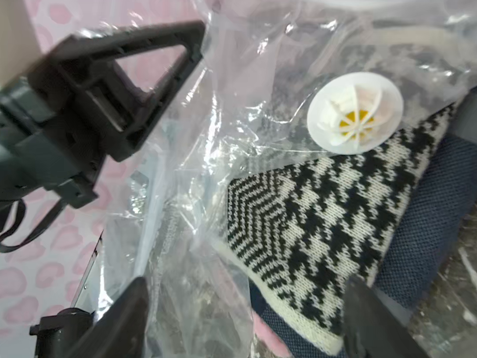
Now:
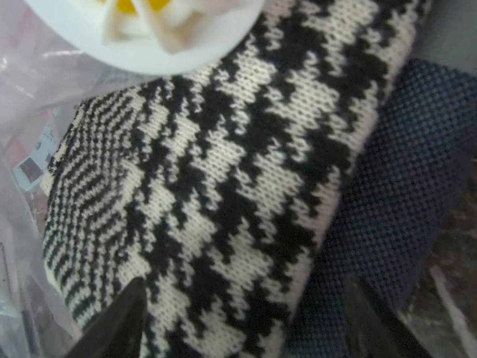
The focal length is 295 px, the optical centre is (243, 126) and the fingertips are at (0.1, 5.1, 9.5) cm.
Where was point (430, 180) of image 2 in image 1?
[456, 195]
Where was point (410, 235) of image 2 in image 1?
[445, 222]
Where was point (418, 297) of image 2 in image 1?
[451, 265]
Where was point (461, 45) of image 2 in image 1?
[473, 128]
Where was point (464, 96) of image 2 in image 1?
[473, 154]
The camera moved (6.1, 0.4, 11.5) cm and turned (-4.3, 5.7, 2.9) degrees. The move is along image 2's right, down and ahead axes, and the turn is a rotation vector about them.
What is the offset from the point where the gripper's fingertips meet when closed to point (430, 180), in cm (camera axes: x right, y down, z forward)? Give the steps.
In image 1: (456, 195)
Lens distortion: small, but non-square pixels can throw off triangulation
Depth by eye ≈ 9.8 cm
Right of the camera = (x - centre x) × depth / focal length = (430 - 243) × 9.8 / 295 = 6.2 cm
Down from the camera = (y - centre y) × depth / focal length = (180 - 126) × 9.8 / 295 = 1.8 cm
Offset = (right, down, depth) - fingertips = (6.2, 1.8, 9.8) - (0.1, 5.1, 9.5) = (6.1, -3.3, 0.3) cm
Would the fingertips close on that exact spot? no
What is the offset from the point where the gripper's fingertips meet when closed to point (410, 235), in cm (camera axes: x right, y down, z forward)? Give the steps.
In image 1: (445, 222)
Lens distortion: small
Without the rotation = (445, 222) rotated by (4.3, -5.7, -2.9) degrees = (405, 184)
Shift in y = 184 - 235 = -51 px
Pixels from centre = 184 - 126 = 58 px
Depth = (focal length × move down - pixels from centre × move ahead) / shift = (295 × 0.4 - 58 × 11.5) / (-51) = (118 - 667) / (-51) = -549 / (-51) = 10.8 cm
Right of the camera ≈ 6.1 cm
Down from the camera ≈ 3.7 cm
Offset = (right, down, depth) - fingertips = (6.1, 3.7, 10.8) - (0.1, 5.1, 9.5) = (6.0, -1.4, 1.3) cm
Would the fingertips close on that exact spot? no
